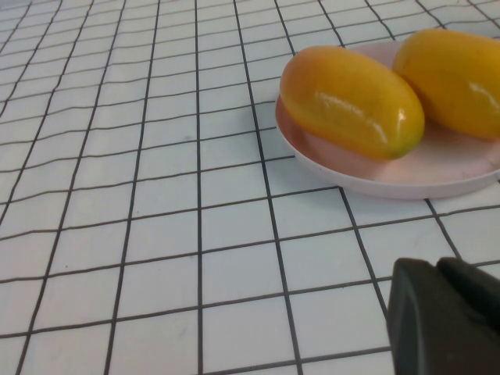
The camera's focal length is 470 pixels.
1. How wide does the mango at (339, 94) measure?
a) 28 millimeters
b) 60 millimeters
b
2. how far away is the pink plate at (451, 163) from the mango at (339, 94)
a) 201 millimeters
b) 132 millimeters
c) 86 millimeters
c
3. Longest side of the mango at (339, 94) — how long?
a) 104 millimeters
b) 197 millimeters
a
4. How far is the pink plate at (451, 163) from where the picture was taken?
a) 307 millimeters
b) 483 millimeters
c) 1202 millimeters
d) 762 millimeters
a
